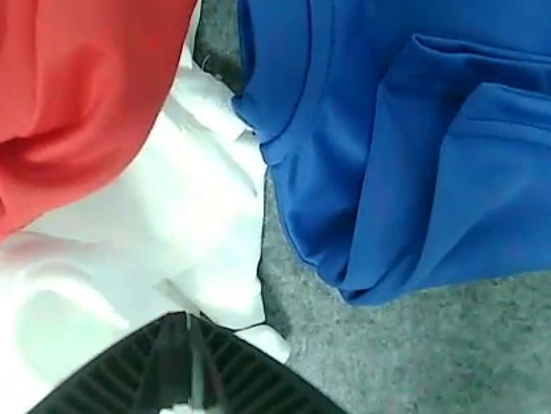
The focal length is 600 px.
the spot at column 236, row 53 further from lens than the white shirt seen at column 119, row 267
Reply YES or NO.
YES
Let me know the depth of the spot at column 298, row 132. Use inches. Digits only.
7.7
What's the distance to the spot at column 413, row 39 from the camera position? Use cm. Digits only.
20.4
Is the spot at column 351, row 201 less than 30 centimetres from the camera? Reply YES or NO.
YES
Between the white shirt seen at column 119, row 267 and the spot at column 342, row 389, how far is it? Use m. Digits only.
0.119
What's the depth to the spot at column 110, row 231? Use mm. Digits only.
174
